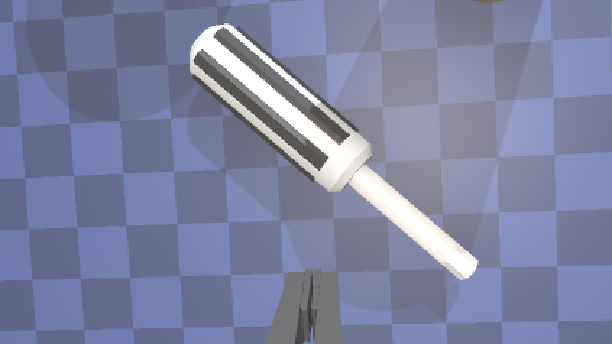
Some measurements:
Prompt: How far back from the lens is point [106, 281]? Measure in cm. Round it.
Response: 21 cm.

Prompt: For this image, determine the depth of the screwdriver seen at [308, 132]. Measure in cm. Round it.
Response: 17 cm.

Prompt: Compute the depth of point [583, 109] in camera coordinates. Measure in cm. Round it.
Response: 18 cm.

Prompt: I want to know how far point [372, 42] is from the camera. Measure in cm. Round it.
Response: 19 cm.

